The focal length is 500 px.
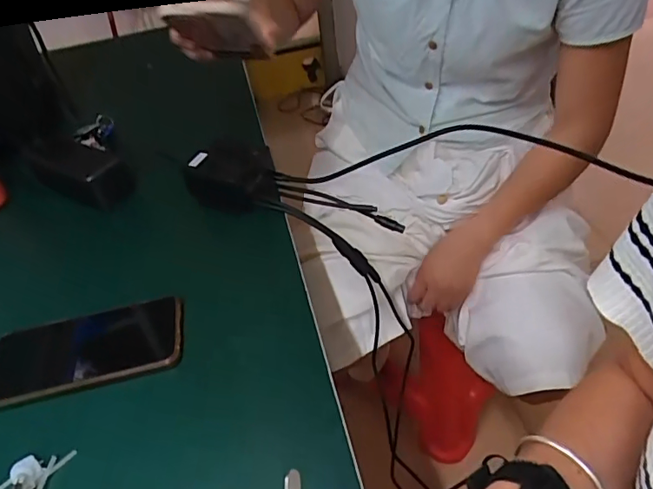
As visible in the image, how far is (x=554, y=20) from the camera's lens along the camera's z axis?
62.2cm

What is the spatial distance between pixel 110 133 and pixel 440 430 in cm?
82.2

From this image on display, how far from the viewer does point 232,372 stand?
16.41 inches

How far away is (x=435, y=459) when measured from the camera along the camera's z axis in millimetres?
1037

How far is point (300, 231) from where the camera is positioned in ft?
2.31

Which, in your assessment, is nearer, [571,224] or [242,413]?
[242,413]

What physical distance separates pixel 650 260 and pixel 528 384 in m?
0.36

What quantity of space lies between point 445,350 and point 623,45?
55.9 centimetres

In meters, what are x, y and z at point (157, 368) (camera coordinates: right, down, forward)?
(-0.138, 0.101, 0.409)

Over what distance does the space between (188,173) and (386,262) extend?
1.011 feet

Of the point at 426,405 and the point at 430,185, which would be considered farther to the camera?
the point at 426,405

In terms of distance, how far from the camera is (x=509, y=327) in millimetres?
657

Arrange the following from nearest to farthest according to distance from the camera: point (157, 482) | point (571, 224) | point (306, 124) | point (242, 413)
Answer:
1. point (157, 482)
2. point (242, 413)
3. point (571, 224)
4. point (306, 124)

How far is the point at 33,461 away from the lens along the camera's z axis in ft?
1.16

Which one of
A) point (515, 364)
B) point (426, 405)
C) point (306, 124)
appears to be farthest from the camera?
point (306, 124)

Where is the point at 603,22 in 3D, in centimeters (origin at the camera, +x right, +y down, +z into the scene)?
(31.7, -25.4, 57.3)

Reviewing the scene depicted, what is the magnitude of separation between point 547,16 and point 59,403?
658mm

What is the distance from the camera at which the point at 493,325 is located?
669mm

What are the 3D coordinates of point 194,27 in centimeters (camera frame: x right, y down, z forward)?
(-12.2, -20.1, 46.1)

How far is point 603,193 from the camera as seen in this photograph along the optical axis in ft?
2.30

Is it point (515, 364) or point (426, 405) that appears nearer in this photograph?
point (515, 364)

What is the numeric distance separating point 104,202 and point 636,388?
53.3 centimetres

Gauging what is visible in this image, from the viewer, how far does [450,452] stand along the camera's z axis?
1038 mm
